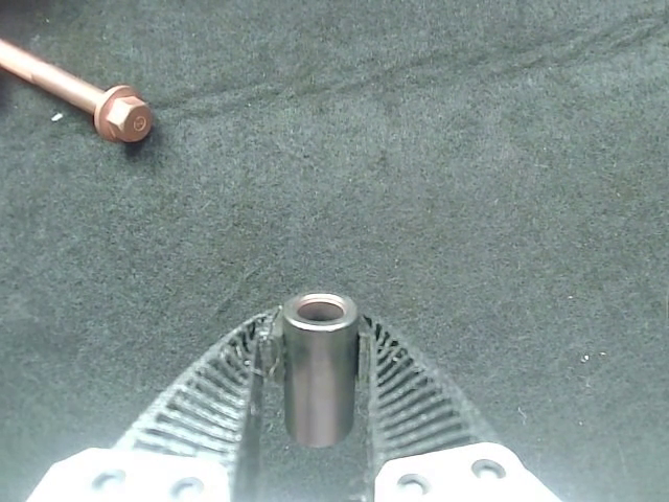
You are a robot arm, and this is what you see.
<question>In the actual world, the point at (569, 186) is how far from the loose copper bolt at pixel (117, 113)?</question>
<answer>Looks like 16.2 centimeters.</answer>
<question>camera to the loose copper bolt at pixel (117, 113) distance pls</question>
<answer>Around 17.0 centimeters.</answer>
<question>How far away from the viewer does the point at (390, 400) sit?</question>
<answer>Roughly 9.5 centimeters from the viewpoint.</answer>
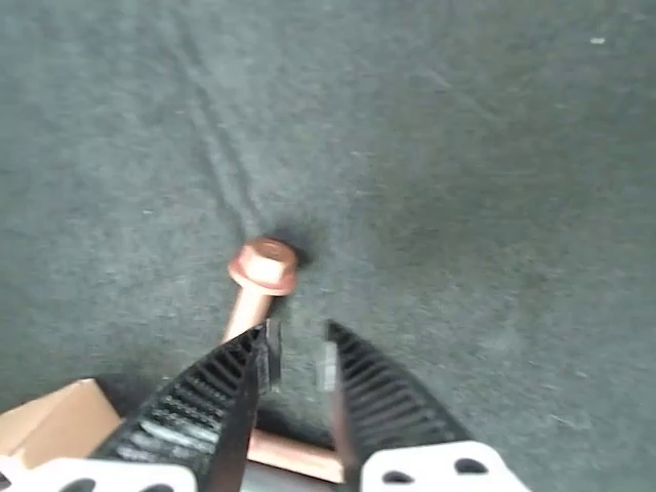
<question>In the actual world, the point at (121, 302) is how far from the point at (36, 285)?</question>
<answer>Looks like 3.6 centimeters.</answer>
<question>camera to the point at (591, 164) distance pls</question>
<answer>Around 13.7 centimeters.</answer>
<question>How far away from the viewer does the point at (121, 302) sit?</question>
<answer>Roughly 18.8 centimeters from the viewpoint.</answer>
